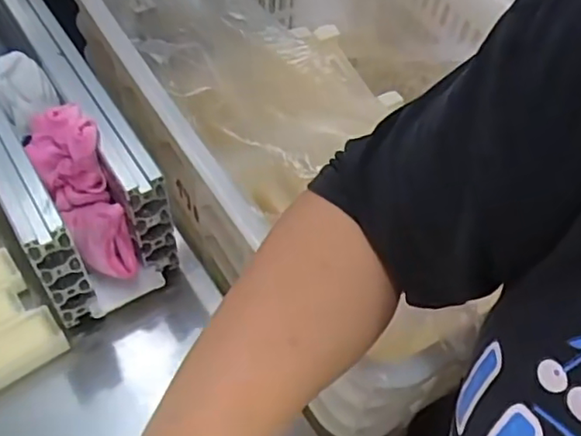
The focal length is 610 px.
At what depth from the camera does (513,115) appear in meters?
0.23

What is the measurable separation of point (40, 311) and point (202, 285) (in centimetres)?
12.8

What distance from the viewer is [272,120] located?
0.67m

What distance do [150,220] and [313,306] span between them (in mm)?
219

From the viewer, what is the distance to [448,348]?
358 mm

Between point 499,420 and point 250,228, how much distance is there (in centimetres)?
22.4

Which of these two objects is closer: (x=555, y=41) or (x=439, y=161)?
(x=555, y=41)

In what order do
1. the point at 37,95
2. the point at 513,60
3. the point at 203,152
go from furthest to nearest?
1. the point at 37,95
2. the point at 203,152
3. the point at 513,60

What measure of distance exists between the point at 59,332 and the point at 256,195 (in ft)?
0.92

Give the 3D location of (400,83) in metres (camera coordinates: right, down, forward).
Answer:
(0.140, -0.171, 0.774)

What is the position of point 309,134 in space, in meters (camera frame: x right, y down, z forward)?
(0.020, -0.090, 0.664)

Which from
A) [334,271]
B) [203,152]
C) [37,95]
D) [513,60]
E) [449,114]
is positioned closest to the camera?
[513,60]

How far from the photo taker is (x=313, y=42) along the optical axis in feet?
2.79

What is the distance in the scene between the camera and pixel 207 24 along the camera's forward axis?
620 mm

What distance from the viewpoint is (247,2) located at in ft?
1.98

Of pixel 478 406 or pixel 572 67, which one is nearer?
pixel 572 67

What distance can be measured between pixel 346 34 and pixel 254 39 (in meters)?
0.31

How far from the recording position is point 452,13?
67.0 centimetres

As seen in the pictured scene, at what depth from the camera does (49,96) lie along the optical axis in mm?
506

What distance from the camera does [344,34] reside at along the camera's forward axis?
0.87 m

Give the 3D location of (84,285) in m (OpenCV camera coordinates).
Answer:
(-0.155, 0.051, 0.471)

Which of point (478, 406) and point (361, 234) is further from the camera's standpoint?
point (361, 234)
